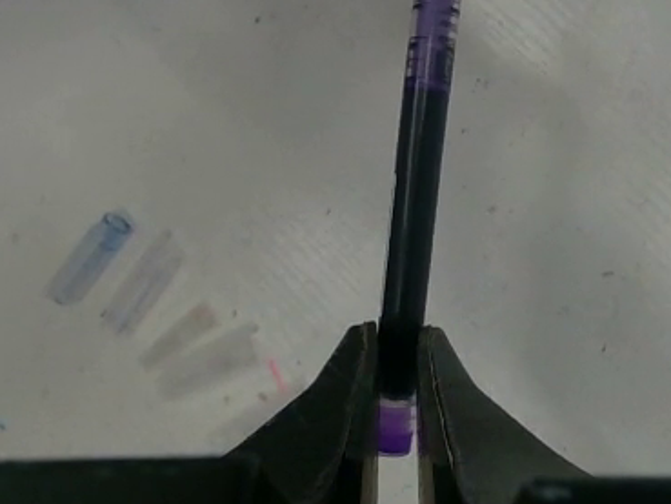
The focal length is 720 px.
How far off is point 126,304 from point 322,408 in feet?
0.709

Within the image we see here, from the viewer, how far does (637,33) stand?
22.5 cm

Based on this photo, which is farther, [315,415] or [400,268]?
[400,268]

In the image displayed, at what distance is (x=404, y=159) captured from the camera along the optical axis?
5.67 inches

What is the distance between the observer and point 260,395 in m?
0.276

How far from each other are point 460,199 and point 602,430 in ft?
0.296

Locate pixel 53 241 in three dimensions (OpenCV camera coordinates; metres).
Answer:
(-0.119, -0.005, 0.315)

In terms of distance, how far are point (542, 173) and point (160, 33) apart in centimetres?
16.6

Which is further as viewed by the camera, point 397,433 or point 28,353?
point 28,353

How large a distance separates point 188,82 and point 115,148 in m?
0.042

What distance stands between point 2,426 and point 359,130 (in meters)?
0.202

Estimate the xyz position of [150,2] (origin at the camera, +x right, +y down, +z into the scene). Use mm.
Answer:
(-76, -103, 299)

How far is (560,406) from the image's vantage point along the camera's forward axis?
0.765 ft

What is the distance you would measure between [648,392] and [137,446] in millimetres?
197

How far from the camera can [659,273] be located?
0.222 metres

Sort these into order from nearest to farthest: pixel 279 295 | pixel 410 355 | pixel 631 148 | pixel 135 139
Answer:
pixel 410 355 → pixel 631 148 → pixel 279 295 → pixel 135 139

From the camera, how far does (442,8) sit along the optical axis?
5.56 inches

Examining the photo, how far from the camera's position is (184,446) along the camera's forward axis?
0.946 feet

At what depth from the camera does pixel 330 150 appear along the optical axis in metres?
0.267

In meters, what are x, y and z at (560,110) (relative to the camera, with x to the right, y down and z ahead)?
(0.076, -0.048, 0.235)

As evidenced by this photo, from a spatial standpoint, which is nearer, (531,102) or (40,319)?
(531,102)

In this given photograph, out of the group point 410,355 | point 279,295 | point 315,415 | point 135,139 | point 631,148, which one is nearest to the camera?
point 315,415

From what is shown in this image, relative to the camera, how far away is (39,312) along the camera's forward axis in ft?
1.041
